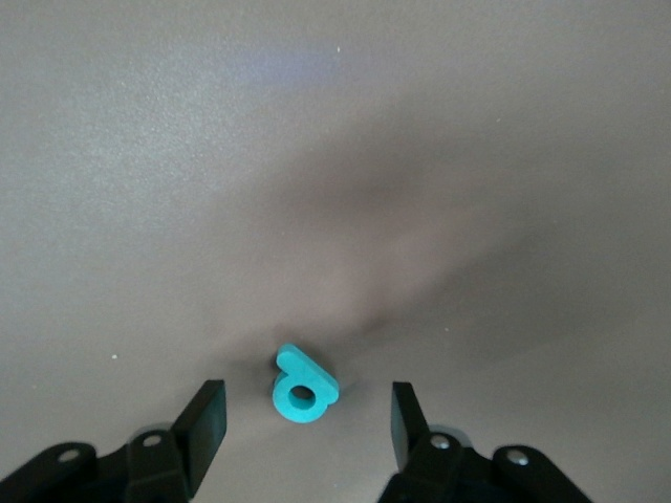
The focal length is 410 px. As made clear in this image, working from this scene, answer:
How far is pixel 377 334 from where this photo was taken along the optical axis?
17.1 centimetres

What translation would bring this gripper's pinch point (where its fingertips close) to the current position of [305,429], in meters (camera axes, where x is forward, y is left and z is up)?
(0.016, 0.004, -0.019)

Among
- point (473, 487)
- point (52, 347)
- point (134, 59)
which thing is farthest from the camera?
point (52, 347)

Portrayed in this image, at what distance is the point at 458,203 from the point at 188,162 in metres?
0.10

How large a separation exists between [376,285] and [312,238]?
0.106 feet

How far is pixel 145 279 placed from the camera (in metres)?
0.16

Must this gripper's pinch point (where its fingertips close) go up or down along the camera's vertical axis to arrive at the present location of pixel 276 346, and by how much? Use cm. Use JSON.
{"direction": "up", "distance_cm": 2.1}

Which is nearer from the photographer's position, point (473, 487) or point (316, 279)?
point (473, 487)

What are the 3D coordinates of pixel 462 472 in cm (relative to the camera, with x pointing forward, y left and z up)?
(10.4, -3.2, -5.7)

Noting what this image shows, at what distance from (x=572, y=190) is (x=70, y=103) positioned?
0.634 feet

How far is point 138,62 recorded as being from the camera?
0.14 meters

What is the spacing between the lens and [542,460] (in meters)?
0.10

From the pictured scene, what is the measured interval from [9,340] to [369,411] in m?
0.15

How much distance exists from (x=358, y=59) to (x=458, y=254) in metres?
0.08

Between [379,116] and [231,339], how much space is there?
107 millimetres

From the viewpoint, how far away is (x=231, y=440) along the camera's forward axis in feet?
0.59

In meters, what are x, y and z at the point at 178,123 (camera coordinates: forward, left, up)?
(0.149, 0.059, 0.048)

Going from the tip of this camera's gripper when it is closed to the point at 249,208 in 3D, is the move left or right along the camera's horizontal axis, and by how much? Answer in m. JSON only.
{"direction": "left", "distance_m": 0.024}

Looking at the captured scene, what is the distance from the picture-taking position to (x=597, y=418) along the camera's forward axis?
184 mm

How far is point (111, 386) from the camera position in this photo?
0.17 m

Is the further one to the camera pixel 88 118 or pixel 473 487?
pixel 88 118

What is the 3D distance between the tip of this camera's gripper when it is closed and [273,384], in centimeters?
2.0

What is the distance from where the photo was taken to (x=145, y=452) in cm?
10.5

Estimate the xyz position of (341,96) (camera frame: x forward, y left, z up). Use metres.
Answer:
(0.149, -0.001, 0.058)

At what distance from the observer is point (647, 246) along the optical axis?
0.17 metres

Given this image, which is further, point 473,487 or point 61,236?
point 61,236

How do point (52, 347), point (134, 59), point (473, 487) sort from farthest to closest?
point (52, 347), point (134, 59), point (473, 487)
